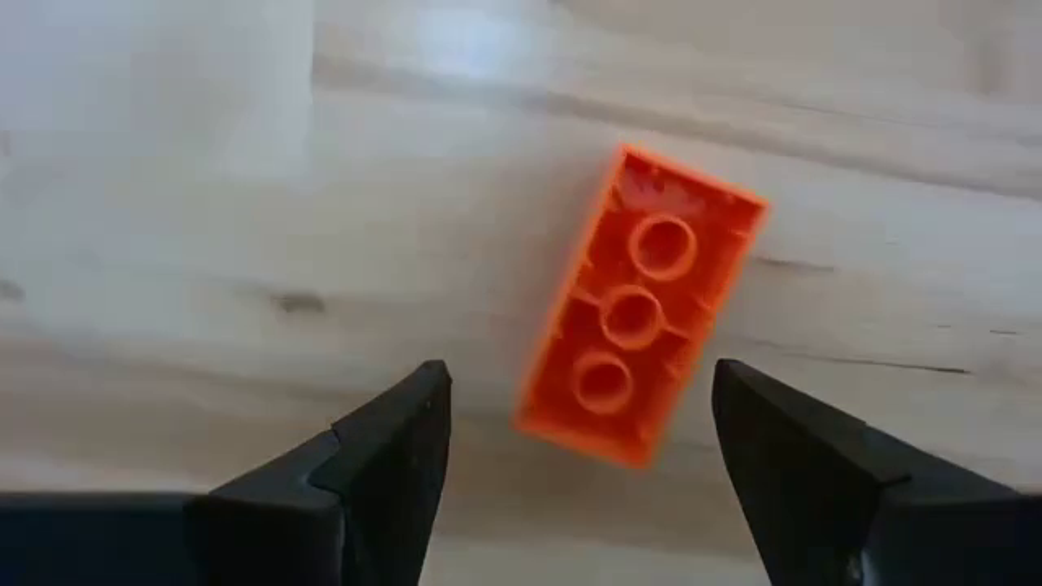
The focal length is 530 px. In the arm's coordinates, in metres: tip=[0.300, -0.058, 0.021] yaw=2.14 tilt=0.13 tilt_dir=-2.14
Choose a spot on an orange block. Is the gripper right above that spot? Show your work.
Orange block: at (639, 334)
Spot straight below the gripper: (578, 376)
Error right in the picture ≈ 0.012 m
Error up in the picture ≈ 0.010 m
Picture right, in the arm's axes = (cos(yaw), sin(yaw)) = (cos(2.14), sin(2.14)) = (-0.539, 0.842)
Picture up, in the arm's axes = (-sin(yaw), cos(yaw)) = (-0.842, -0.539)
Move = error right · picture right + error up · picture up = 0.012 · (-0.539, 0.842) + 0.010 · (-0.842, -0.539) = (-0.015, 0.005) m
New position = tip + move = (0.300, -0.058) + (-0.015, 0.005) = (0.285, -0.053) m
Distance to move = √((-0.015)² + 0.005²) = 0.016 m
Lined up (within 0.02 m)? 0.016 < 0.02, so yes
